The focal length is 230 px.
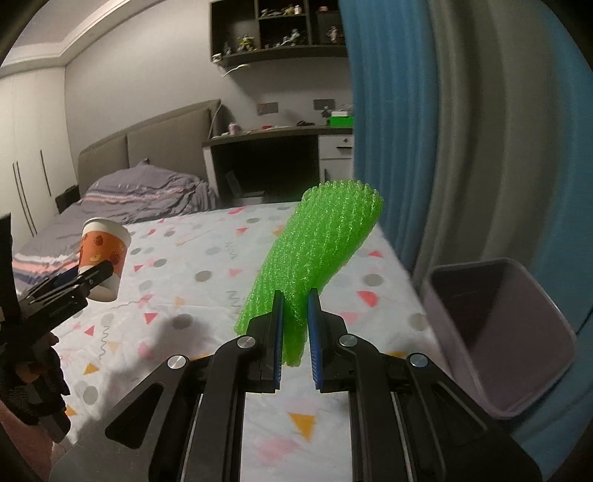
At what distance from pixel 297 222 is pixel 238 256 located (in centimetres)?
29.6

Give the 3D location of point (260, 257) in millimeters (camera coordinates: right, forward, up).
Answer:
(-63, 420, -26)

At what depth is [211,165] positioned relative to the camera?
1.336 metres

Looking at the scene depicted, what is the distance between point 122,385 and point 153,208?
3.718 ft

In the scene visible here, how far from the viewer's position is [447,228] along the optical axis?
39.9 cm

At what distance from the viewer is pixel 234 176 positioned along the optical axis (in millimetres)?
1638

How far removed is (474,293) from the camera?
0.306 m

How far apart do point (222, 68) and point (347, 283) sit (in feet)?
6.416

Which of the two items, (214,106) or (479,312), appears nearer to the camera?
(479,312)

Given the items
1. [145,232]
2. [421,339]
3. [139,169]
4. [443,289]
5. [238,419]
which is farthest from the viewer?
[139,169]

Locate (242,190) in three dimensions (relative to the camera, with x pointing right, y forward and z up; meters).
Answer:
(-0.403, 1.719, 0.405)

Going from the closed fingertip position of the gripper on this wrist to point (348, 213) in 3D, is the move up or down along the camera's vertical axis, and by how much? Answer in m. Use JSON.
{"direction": "up", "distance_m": 0.054}

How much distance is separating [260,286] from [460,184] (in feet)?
1.388

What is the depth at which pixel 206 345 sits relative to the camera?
0.256 metres

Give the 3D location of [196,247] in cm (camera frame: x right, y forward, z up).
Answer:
(-21.2, 46.7, -0.9)

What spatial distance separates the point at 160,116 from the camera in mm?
1523

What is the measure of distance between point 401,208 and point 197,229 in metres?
0.576

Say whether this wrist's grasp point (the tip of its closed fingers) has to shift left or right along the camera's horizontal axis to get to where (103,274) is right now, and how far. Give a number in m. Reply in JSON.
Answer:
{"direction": "left", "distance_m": 0.192}

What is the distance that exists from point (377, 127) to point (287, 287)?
2.969 feet

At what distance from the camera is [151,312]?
0.304 m

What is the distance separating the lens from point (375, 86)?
72.8cm

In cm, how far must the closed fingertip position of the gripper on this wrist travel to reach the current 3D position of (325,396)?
14.1

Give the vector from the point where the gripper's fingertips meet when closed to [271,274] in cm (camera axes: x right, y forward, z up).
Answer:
(-1.4, 0.3, 1.8)

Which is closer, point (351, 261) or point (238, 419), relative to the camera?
point (238, 419)

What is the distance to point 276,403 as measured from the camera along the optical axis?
190 millimetres

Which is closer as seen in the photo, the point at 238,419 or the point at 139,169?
the point at 238,419

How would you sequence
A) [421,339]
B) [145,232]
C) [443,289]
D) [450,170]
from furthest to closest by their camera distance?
[145,232] > [450,170] > [443,289] > [421,339]
